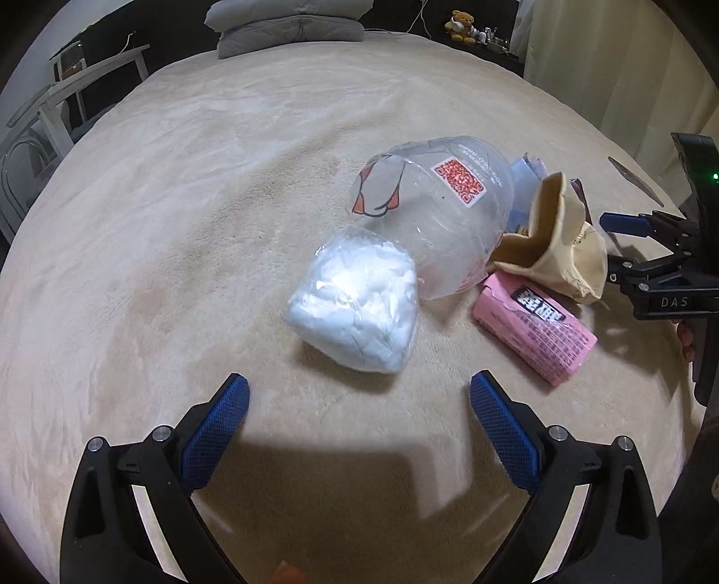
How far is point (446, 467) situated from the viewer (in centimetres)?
9.6

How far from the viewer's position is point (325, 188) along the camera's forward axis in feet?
0.560

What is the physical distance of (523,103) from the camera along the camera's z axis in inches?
15.07

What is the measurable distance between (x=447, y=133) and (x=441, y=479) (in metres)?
0.278

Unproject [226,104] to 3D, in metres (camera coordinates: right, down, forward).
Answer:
(-0.186, -0.270, 0.279)

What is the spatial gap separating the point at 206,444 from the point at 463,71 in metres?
0.785

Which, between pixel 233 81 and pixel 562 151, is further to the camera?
pixel 233 81

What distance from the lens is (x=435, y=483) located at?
0.092 metres

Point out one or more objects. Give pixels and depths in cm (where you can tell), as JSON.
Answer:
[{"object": "paper bag", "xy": [557, 251], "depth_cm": 9.6}, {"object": "bed", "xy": [188, 189], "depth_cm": 16.7}, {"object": "white bag", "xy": [354, 306], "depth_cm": 9.2}, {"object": "clear bottle", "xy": [431, 210]}, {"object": "pink carton", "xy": [534, 327], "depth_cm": 10.8}]

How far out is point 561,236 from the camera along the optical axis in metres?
0.095

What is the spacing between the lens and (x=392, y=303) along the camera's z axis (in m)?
0.096

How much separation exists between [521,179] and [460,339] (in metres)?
0.101

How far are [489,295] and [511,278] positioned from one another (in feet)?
0.050

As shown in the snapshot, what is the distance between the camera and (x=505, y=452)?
0.074 m

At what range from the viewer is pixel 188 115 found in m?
0.267

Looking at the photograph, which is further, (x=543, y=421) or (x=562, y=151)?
(x=562, y=151)

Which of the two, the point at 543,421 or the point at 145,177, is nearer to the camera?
the point at 543,421

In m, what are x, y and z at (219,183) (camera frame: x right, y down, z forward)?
(-0.102, -0.084, 0.168)
